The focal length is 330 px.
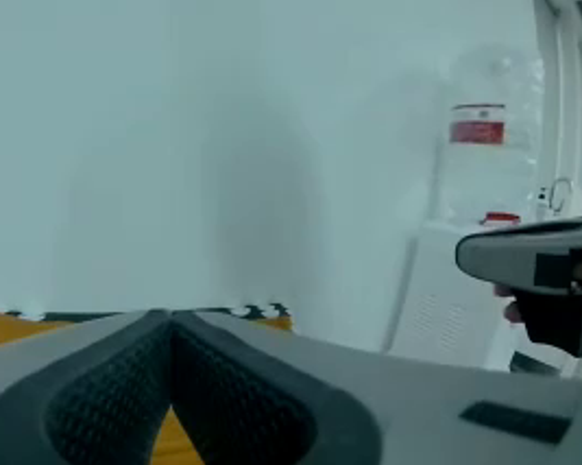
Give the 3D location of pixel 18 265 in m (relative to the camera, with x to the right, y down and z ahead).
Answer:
(-0.422, 0.078, 0.415)

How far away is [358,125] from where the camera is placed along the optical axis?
773mm

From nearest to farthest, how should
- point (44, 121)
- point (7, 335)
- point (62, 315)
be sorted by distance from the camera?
point (7, 335), point (44, 121), point (62, 315)

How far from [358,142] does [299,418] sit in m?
0.78

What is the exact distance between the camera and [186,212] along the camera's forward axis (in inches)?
22.55

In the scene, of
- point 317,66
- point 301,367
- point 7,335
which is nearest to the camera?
point 301,367

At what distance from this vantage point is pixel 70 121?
0.41 metres

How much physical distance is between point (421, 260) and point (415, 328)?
188 mm

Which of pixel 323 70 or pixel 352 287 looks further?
pixel 352 287

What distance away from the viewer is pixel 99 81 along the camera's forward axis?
41.3 centimetres

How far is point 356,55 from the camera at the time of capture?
0.72m

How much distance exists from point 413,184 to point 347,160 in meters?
0.28

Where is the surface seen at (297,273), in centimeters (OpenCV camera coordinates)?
(1.6, 9.3, 77.9)

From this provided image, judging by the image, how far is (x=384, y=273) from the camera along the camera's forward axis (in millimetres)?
977

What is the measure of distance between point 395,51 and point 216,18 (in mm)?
510

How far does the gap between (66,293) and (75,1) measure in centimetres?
50.0

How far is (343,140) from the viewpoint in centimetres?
75.5

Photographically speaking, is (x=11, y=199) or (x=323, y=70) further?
(x=323, y=70)

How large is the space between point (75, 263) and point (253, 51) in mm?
509

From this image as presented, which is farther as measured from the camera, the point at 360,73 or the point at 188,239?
the point at 360,73

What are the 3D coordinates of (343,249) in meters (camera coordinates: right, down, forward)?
(0.126, 0.043, 0.847)

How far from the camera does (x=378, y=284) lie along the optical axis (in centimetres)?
97.5

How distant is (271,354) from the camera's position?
0.08 m
